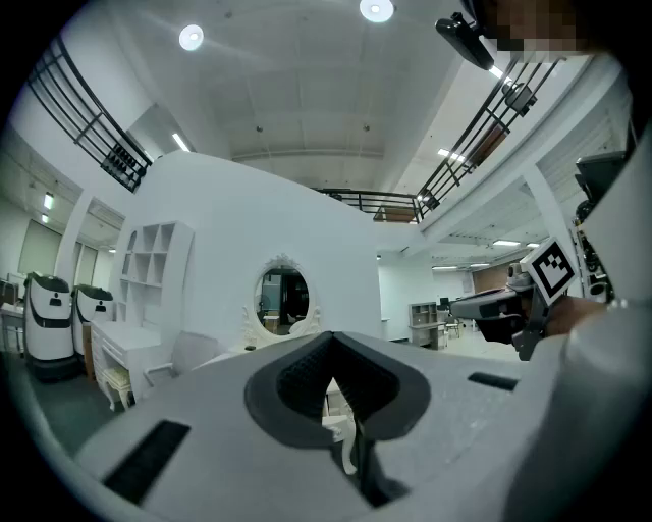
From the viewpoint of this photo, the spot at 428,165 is 4.2 m away.
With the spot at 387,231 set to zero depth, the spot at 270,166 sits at 2.0 m.
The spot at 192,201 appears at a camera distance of 1.5 m.
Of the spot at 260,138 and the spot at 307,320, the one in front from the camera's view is the spot at 307,320.
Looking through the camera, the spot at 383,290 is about 4.0 m away.
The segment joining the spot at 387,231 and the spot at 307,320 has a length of 2.7 m.
